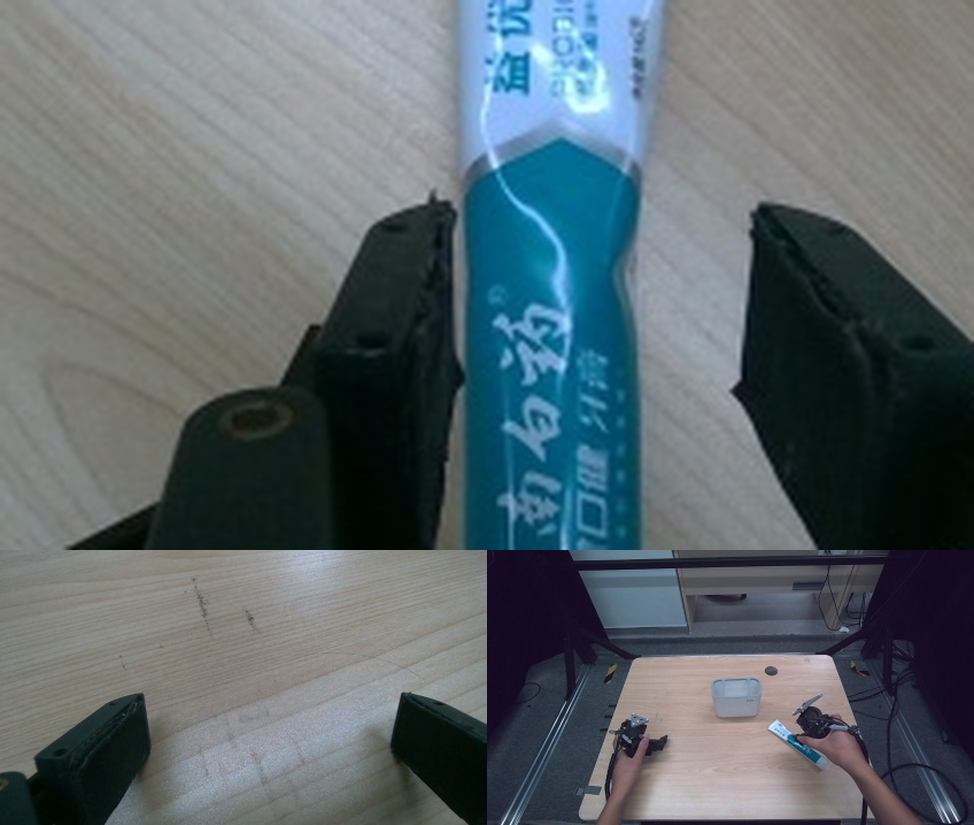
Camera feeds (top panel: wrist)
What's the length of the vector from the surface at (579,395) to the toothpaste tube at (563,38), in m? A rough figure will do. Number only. 0.06
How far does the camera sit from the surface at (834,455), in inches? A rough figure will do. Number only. 3
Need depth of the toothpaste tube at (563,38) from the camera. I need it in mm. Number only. 156
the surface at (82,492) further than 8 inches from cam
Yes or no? No.
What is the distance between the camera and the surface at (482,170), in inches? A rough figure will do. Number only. 6
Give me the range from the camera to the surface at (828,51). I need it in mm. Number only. 175
